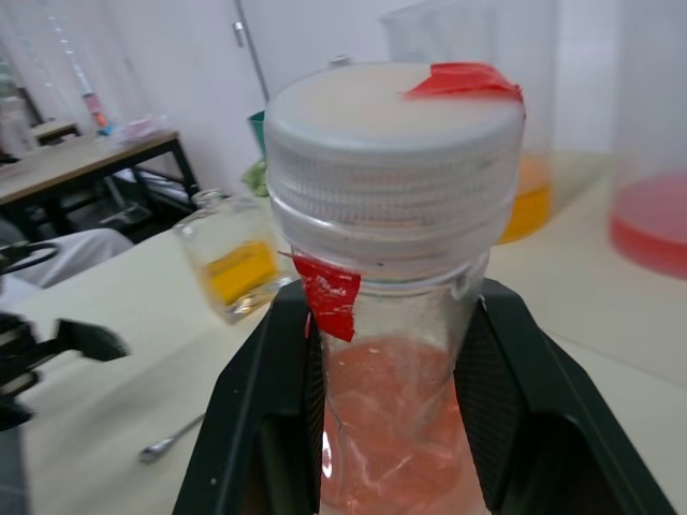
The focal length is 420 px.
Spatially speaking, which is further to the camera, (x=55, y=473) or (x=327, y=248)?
(x=55, y=473)

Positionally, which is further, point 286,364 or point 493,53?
point 493,53

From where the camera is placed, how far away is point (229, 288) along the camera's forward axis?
17.96 inches

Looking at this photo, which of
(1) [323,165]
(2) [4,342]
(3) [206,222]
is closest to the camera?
(1) [323,165]

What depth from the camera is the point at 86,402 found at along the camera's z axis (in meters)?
0.406

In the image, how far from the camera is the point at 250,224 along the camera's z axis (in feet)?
1.488

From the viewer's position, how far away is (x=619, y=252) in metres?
0.417

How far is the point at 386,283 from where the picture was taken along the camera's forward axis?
0.059 m

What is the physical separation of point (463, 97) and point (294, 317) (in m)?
0.042

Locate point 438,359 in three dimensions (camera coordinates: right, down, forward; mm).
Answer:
(16, 18, 72)

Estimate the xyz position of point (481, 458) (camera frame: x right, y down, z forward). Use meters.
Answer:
(0.023, 0.034, 0.070)

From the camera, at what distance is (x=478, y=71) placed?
6.4cm

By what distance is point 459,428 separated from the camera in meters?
0.086

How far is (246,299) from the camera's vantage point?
0.470 metres

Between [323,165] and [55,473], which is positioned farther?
[55,473]

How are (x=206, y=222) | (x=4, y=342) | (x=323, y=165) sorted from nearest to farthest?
(x=323, y=165)
(x=4, y=342)
(x=206, y=222)

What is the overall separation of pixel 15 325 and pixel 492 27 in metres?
0.489

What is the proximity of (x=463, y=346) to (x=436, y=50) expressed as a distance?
0.397m

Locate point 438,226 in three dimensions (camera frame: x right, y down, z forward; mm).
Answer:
(12, -4, 55)

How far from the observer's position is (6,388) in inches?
12.66

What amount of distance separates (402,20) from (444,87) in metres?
0.398

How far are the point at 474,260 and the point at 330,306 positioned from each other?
0.073ft
